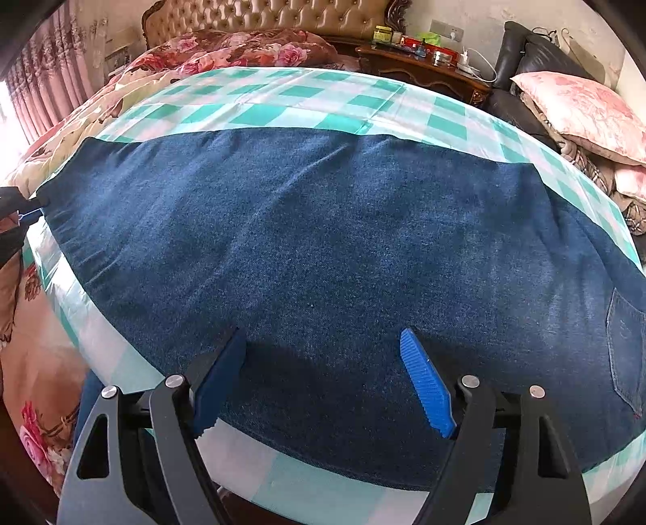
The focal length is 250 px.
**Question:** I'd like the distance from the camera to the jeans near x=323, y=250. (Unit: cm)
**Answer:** 14.2 centimeters

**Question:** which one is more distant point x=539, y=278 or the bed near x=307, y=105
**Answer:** the bed near x=307, y=105

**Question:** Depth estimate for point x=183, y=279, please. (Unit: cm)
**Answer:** 13.8 centimeters

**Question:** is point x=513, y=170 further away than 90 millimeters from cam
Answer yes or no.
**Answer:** yes

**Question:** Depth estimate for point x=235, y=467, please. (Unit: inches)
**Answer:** 3.5 inches

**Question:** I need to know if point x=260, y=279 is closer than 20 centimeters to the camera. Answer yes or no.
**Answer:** yes

